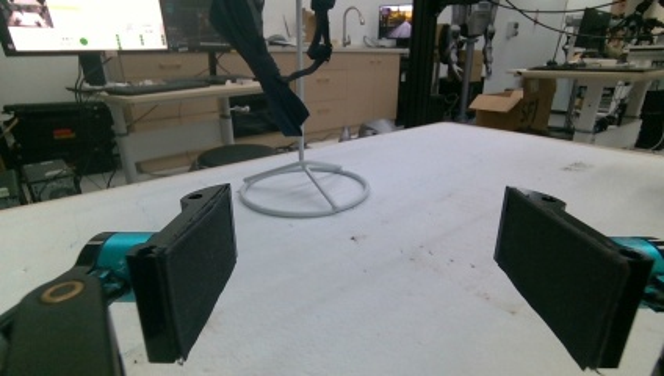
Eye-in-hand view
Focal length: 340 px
Find the real distance, not the image one, between the point at 135,336 and the point at 335,315. No need to be exact.
Answer:
Around 4 in, point to point.
Tell me the distance between the point at 313,83 and the point at 274,154. No need to be exact.
Answer:
I get 78 in.
What is the distance between the point at 113,289 and the point at 396,256, measured point to point? No need to be exact.
Answer:
Around 8 in, point to point.
the point at 252,320 or the point at 313,83 nearer to camera
Answer:
That would be the point at 252,320.
Which is closer to where the photo was taken from, the point at 396,256 or the point at 135,336?
Answer:
The point at 135,336 is nearer the lens.
I wonder if the point at 113,289 is further away from the camera than the point at 274,154. (yes/no)
Answer:
No.
please estimate depth for the point at 335,315
No need to be exact.
Answer:
8 in from the camera.
